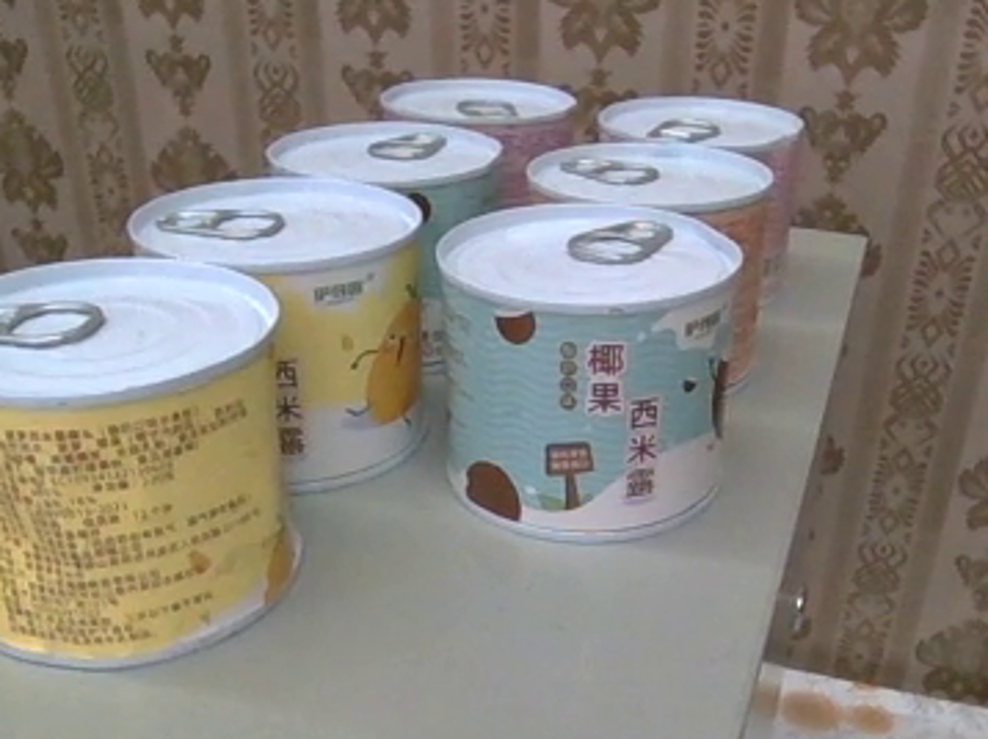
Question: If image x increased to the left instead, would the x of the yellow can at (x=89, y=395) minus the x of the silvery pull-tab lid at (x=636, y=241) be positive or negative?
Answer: positive

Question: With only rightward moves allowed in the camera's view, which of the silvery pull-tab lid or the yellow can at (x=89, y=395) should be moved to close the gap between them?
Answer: the yellow can

